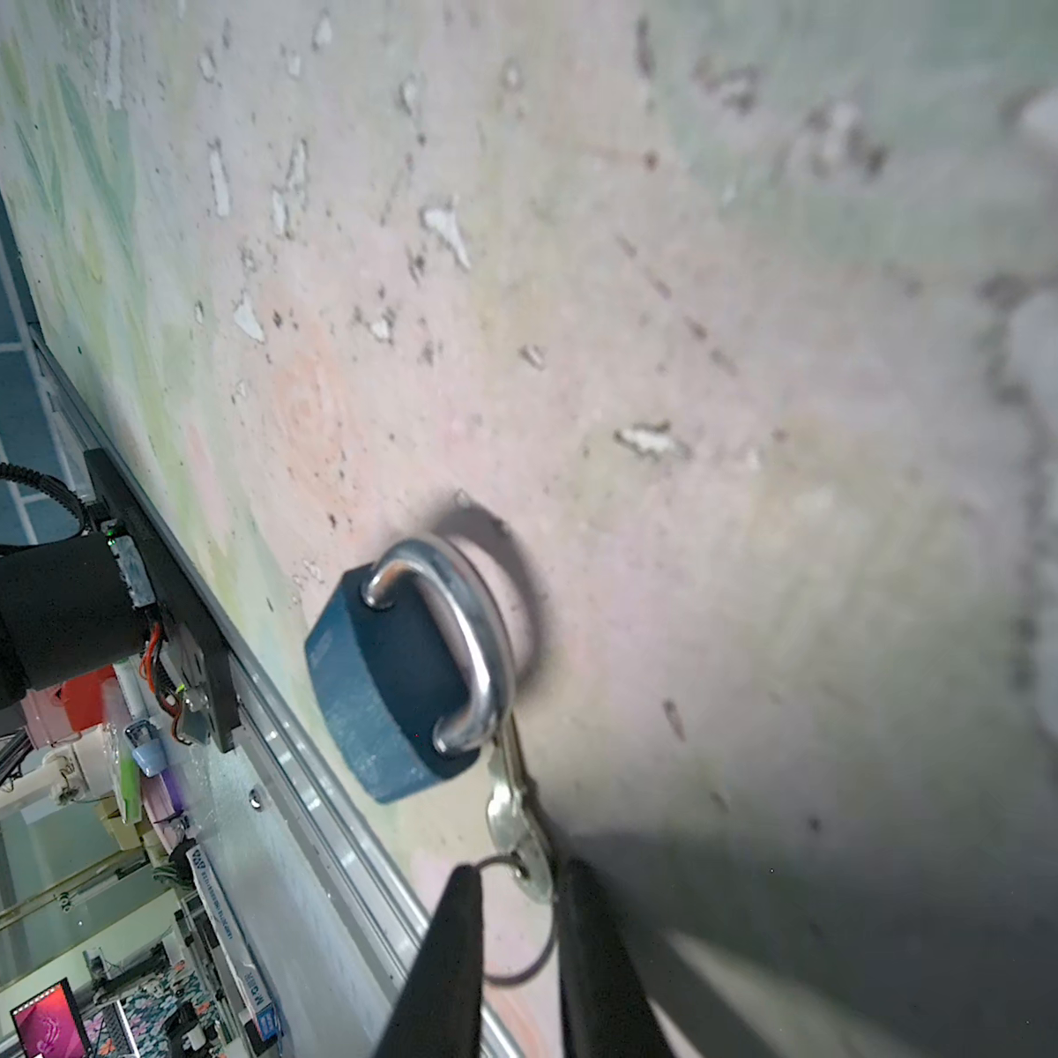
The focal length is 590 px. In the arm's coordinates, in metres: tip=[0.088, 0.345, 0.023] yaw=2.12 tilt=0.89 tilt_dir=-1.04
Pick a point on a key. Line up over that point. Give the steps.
Key: pixel (512, 805)
Where the gripper would land: (550, 859)
Error right in the picture ≈ -0.006 m
Error up in the picture ≈ 0.009 m
Picture right, in the arm's axes = (cos(yaw), sin(yaw)) = (cos(2.12), sin(2.12)) = (-0.522, 0.853)
Picture up, in the arm's axes = (-sin(yaw), cos(yaw)) = (-0.853, -0.522)
Move = error right × picture right + error up × picture up = -0.006 × (-0.522, 0.853) + 0.009 × (-0.853, -0.522) = (-0.005, -0.010) m
Goal = tip + move = (0.088, 0.345) + (-0.005, -0.010) = (0.083, 0.335) m
Length of the move = √((-0.005)² + (-0.010)²) = 0.011 m
Lined up to begin with (within 0.02 m)? 0.011 < 0.02, so yes
